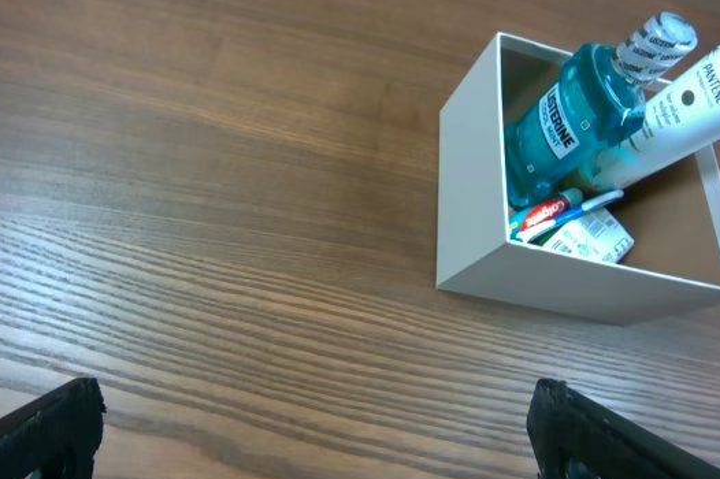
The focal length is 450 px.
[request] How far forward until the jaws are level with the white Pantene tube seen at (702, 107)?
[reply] 250 millimetres
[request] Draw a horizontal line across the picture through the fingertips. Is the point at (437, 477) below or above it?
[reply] below
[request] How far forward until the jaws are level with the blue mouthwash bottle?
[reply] 249 millimetres
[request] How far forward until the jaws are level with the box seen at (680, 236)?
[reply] 250 millimetres
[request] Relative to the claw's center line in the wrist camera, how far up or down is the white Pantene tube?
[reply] 22 millimetres up
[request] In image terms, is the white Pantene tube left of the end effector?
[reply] no
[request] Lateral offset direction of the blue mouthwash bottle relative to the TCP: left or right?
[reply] right
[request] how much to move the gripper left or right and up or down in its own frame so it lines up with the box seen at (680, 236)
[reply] 292 millimetres right, 78 millimetres down
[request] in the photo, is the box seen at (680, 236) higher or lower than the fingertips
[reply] higher
